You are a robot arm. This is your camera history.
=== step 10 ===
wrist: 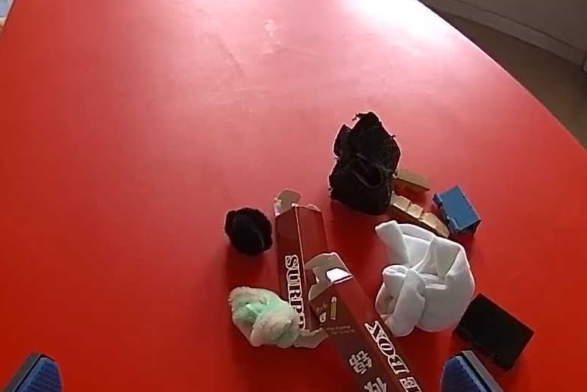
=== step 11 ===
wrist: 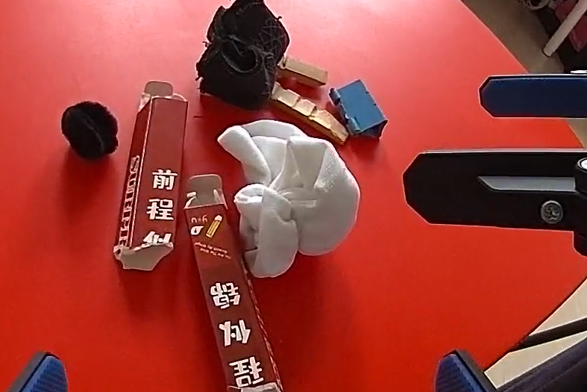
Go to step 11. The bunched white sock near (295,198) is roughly 0.04 m across.
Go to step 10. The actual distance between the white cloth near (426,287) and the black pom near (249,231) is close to 0.09 m.
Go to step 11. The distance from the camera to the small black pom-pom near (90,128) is 0.17 m.
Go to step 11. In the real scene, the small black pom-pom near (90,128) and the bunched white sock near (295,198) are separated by 0.09 m, point to point.
